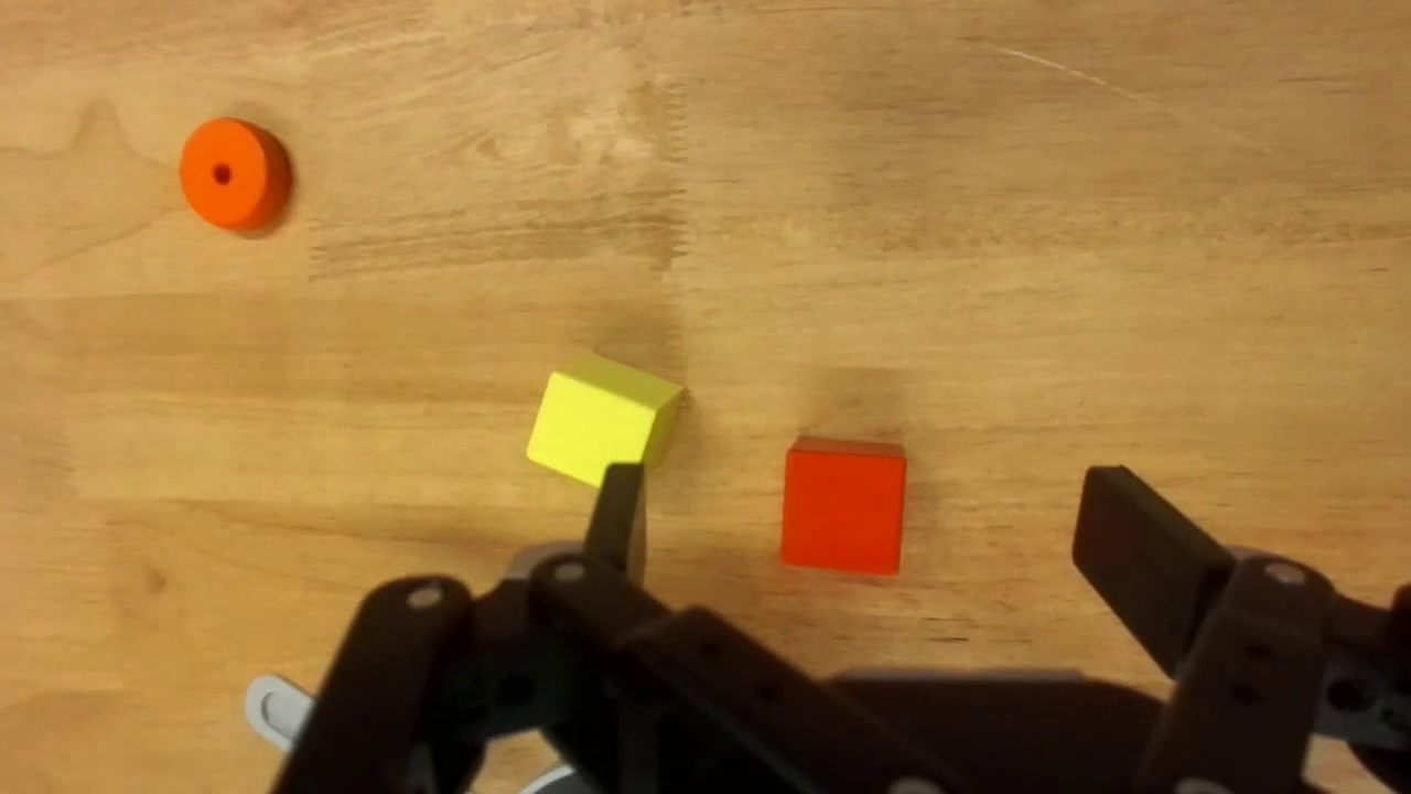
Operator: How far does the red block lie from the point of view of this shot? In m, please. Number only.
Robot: 0.219
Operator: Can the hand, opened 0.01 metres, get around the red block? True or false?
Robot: False.
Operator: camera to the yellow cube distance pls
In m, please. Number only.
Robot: 0.233
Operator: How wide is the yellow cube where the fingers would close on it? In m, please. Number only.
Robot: 0.039
